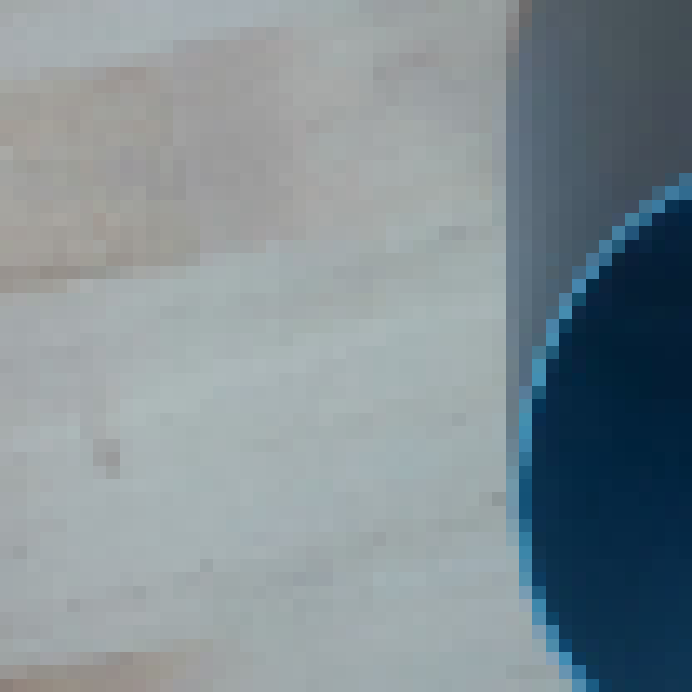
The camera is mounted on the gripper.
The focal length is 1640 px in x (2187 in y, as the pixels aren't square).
Relative to the camera, the spot at pixel (x=645, y=272) sits at a depth of 34.4 cm.
The camera is separated from the spot at pixel (x=618, y=192) by 24.6 cm.
Along the camera's viewing axis, the spot at pixel (x=192, y=339) is 35.8 cm out.
The spot at pixel (x=352, y=19) is at a depth of 33.1 cm.
In this image, the depth of the spot at pixel (x=259, y=525) is roughly 37.6 cm.
The distance from the camera to the spot at pixel (x=99, y=19) comes out to 33.2 cm.
The z-distance from the camera to the spot at pixel (x=232, y=179) is 34.4 cm.
